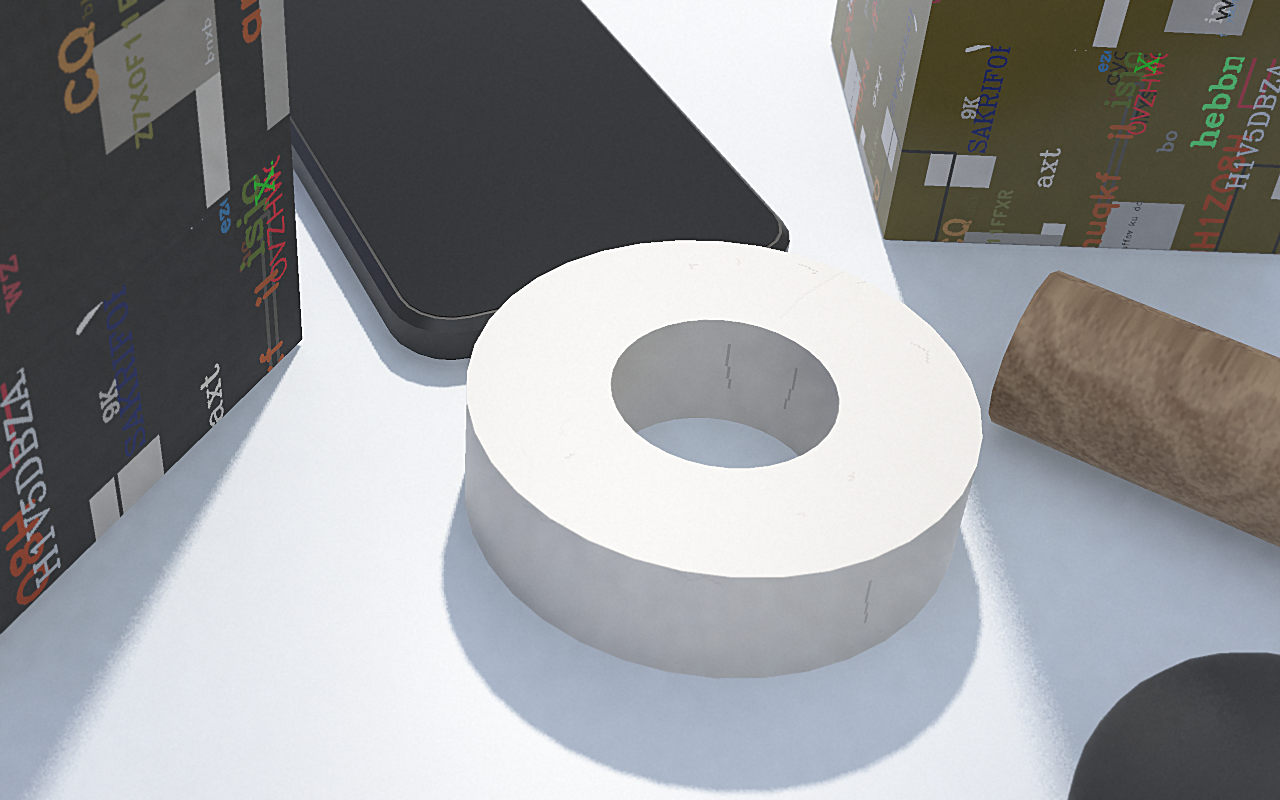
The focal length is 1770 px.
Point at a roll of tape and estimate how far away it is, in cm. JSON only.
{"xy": [700, 531], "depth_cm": 22.4}
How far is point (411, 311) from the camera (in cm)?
27.2
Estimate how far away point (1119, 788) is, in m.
0.18
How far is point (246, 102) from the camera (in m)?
0.24
